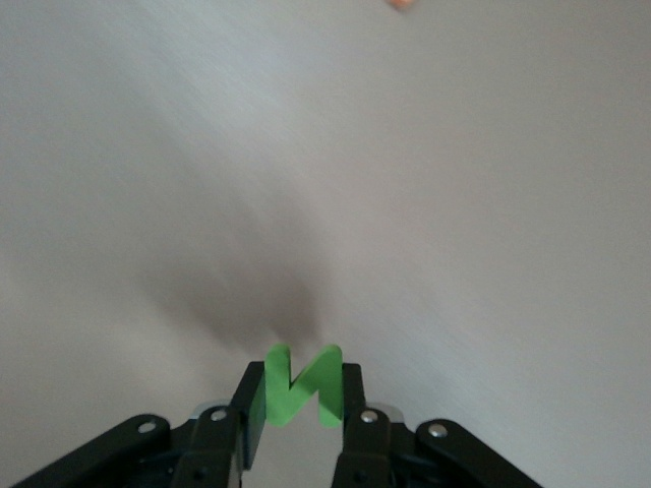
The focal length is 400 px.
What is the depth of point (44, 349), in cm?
17.4
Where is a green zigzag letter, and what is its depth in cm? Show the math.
Pixel: (288, 395)
Edges: (265, 385), (342, 385)
Apparent size = 342 - 265 = 77 px
Actual size ≈ 2.8 cm
Depth = focal length × actual size / apparent size = 400 × 2.8 / 77 = 14.5 cm
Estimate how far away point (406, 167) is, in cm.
17.8
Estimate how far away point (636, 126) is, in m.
0.185
